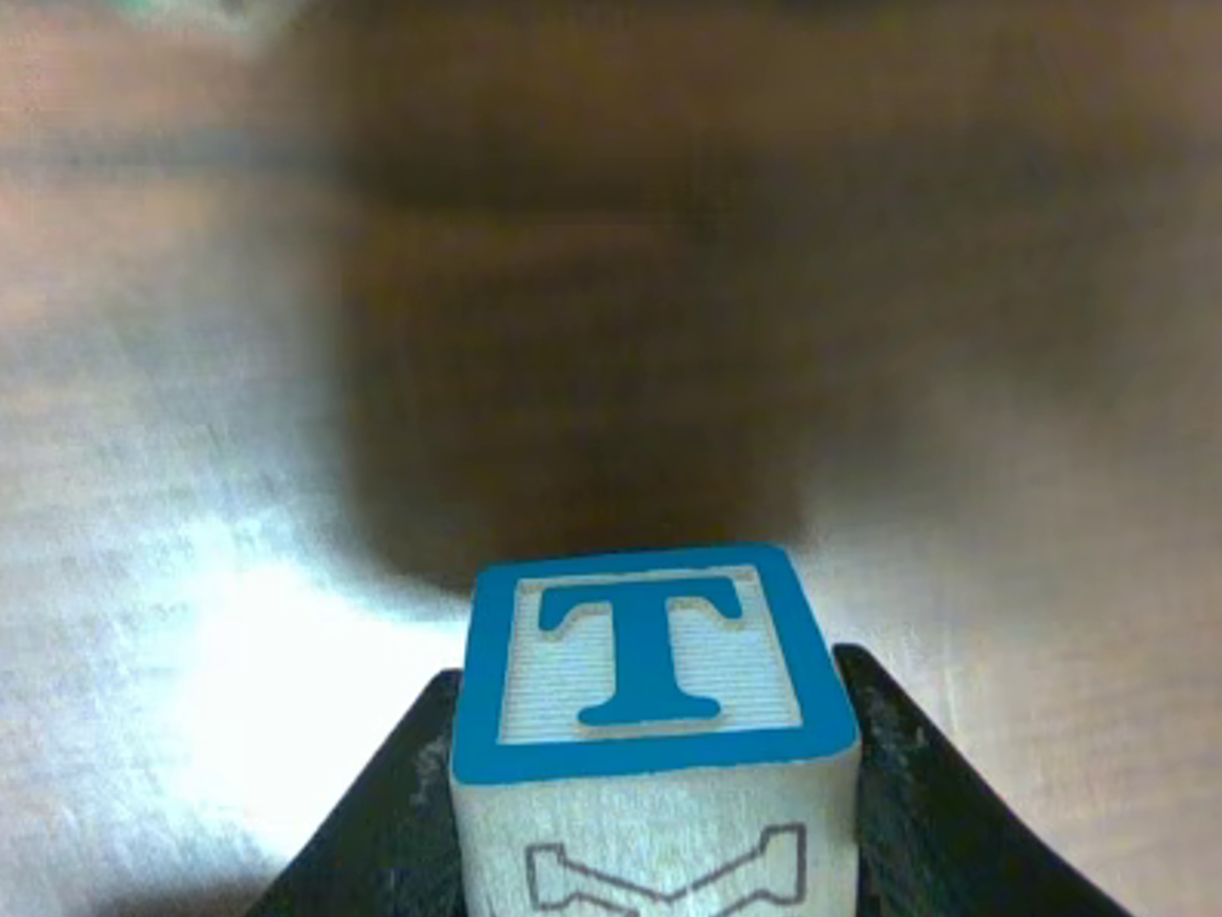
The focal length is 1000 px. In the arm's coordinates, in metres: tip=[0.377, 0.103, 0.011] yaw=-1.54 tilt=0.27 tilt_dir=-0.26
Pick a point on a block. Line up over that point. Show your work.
Block: pixel (654, 724)
Going straight down, the gripper lands at: (625, 749)
Gap right in the image ≈ 0.000 m
Gap up in the image ≈ 0.014 m
Image right, in the arm's axes = (cos(yaw), sin(yaw)) = (cos(-1.54), sin(-1.54)) = (0.031, -1.000)
Image up, in the arm's axes = (-sin(yaw), cos(yaw)) = (1.000, 0.031)
Move = gap right · image right + gap up · image up = 0.000 · (0.031, -1.000) + 0.014 · (1.000, 0.031) = (0.014, 0.000) m
Goal = tip + move = (0.377, 0.103) + (0.014, 0.000) = (0.391, 0.103) m
Distance to move = √(0.014² + 0.000²) = 0.014 m
Lined up already (within 0.02 m)? 0.014 < 0.02, so yes
